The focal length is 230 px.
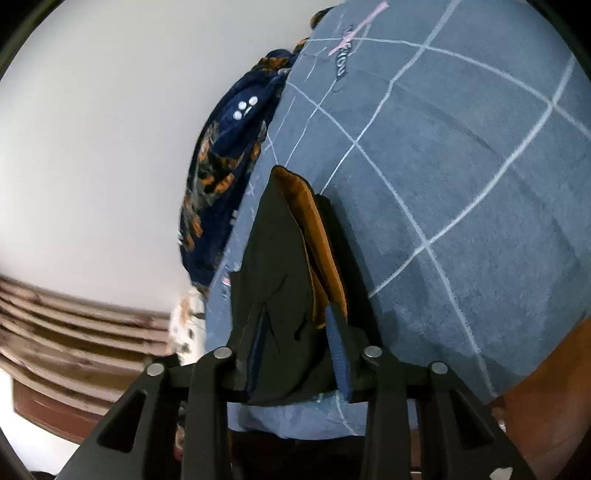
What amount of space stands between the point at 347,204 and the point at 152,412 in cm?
19.9

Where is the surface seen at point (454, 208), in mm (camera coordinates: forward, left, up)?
(105, -91, 24)

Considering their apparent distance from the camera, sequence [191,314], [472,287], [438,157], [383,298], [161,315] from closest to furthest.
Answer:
[472,287] < [438,157] < [383,298] < [191,314] < [161,315]

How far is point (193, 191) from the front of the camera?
61.8cm

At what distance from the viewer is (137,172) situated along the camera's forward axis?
2.024ft

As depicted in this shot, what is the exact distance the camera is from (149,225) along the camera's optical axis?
2.584 feet

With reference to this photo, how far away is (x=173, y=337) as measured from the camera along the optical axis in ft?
3.389

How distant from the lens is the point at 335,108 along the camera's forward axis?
0.233 m

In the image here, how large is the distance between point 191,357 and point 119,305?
713 millimetres

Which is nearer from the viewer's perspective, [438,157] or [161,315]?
[438,157]

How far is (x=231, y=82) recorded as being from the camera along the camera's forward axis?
0.487 m

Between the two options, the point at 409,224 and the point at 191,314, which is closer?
the point at 409,224

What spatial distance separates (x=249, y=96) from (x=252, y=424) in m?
0.722

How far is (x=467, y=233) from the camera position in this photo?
9.7cm

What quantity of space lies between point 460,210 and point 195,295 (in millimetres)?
1096

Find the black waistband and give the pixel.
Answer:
(284,280)

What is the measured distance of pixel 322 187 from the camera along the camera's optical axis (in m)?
0.239

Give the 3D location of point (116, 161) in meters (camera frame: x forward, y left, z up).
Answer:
(0.557, 0.602, 0.305)
